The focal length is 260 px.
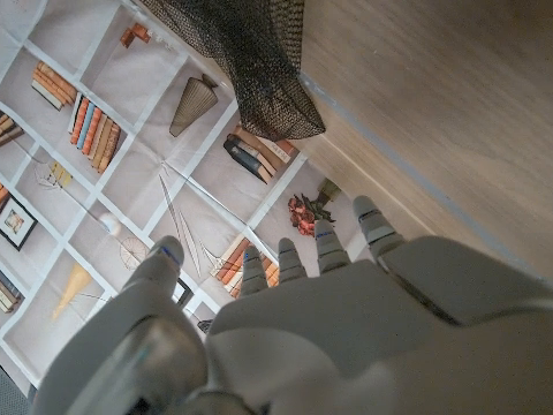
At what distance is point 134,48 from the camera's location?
0.529 meters

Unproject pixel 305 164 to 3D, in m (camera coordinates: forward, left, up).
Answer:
(0.535, -0.054, 0.080)

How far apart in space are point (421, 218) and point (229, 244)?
327mm

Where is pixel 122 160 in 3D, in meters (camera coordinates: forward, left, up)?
(0.530, 0.346, 0.097)

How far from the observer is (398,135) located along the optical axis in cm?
23.8

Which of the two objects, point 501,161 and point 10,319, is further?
point 10,319

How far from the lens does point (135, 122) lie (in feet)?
1.737

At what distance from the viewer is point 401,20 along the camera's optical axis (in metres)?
0.146

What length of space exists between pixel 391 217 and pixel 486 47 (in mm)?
345

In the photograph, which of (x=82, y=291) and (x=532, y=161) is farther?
(x=82, y=291)

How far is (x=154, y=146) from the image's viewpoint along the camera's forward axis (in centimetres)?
52.8

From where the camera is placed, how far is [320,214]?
0.532 metres

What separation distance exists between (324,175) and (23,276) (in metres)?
0.747

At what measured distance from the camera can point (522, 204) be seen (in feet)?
0.665

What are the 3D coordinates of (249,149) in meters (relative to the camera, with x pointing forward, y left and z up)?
(0.527, 0.059, 0.110)

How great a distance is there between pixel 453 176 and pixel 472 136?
59 millimetres

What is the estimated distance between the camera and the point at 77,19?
0.534 meters

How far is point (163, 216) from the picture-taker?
52.5 cm

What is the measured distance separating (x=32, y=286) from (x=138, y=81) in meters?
0.523

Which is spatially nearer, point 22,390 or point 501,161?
point 501,161

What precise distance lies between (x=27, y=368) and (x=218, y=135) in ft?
2.317
